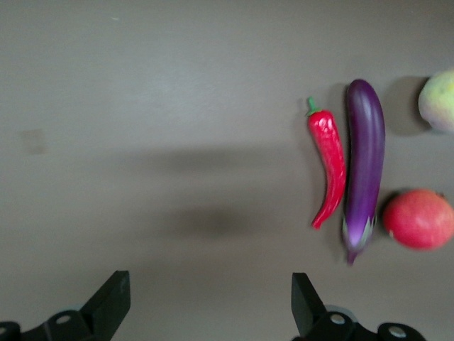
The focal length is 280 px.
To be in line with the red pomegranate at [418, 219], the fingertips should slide 0.255 meters to the right.
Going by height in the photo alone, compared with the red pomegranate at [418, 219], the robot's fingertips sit lower.
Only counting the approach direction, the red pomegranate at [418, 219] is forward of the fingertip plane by 0.188 meters.
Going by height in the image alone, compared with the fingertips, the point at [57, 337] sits lower.
